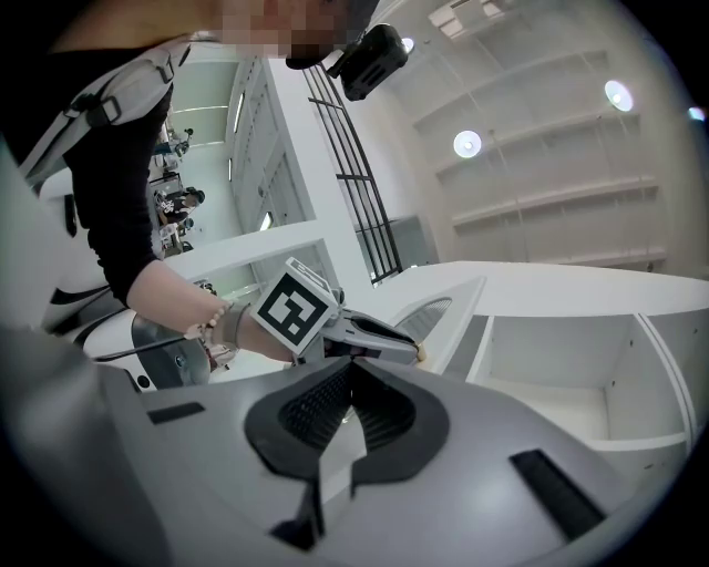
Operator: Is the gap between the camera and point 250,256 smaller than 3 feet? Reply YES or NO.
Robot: NO
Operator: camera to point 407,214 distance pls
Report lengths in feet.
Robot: approximately 10.8 feet
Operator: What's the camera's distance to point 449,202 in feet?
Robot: approximately 12.0 feet
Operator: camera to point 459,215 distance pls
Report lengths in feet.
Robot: approximately 11.9 feet
